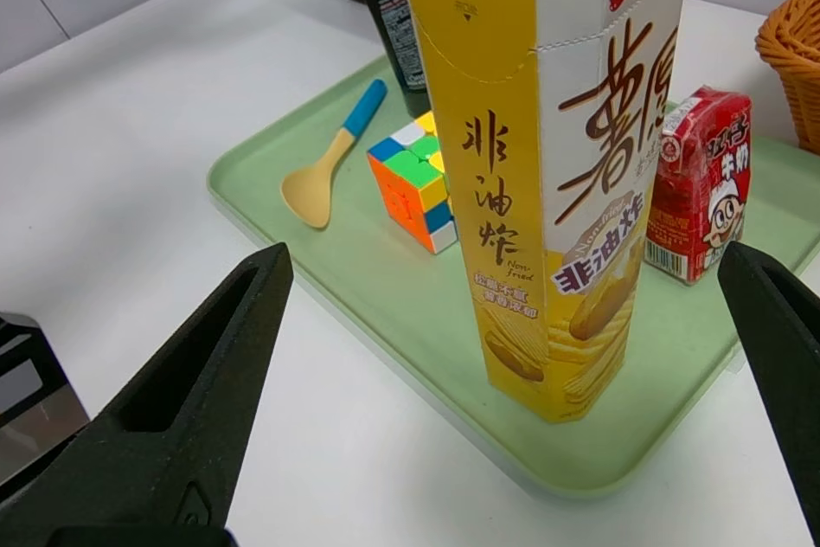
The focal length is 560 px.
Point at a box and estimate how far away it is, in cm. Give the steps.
Pixel: (702, 183)
Endpoints: (687, 282), (717, 90)
Size in pixels = √((717 − 687)² + (282 − 90)²) = 194 px
Real size ≈ 9.9 cm
Distance = focal length × real size ÷ size in pixels = 560 × 9.9 ÷ 194 = 28.6 cm
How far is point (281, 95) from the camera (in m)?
0.53
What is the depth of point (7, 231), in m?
0.45
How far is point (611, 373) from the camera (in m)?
0.28
